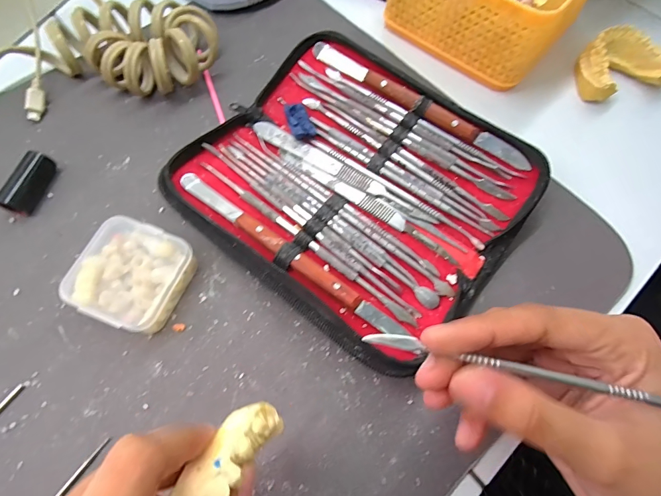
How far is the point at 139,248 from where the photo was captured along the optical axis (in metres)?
0.22

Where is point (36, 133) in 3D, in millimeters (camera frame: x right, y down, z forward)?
(-210, -82, 264)

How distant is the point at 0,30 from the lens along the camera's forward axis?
0.921ft

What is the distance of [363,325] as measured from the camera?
0.20 meters

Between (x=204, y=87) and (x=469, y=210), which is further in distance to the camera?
(x=204, y=87)

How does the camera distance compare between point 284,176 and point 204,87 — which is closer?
point 284,176

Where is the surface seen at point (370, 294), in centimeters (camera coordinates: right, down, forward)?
(2.3, 2.7, 21.1)

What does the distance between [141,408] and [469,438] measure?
0.16 metres

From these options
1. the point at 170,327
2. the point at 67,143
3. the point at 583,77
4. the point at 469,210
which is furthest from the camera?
the point at 583,77

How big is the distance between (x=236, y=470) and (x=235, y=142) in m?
0.20

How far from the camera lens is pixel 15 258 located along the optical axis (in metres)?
0.22

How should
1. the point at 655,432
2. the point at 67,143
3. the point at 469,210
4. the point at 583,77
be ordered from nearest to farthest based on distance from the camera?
the point at 655,432
the point at 469,210
the point at 67,143
the point at 583,77

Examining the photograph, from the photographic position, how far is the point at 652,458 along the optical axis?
0.13 m

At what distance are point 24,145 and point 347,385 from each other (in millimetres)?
275

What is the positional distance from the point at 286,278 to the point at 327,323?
0.110ft

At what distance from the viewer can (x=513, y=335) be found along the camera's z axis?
0.465 ft

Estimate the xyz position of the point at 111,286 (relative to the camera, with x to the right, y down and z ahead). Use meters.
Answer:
(-0.123, 0.021, 0.207)

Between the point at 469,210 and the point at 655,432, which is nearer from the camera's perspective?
the point at 655,432

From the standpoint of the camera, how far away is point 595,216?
0.811 ft

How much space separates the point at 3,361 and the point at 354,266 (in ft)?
0.66

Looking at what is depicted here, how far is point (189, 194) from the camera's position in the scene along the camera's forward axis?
0.22m

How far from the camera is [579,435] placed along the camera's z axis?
0.13 metres

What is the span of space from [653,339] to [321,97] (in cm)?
22.8
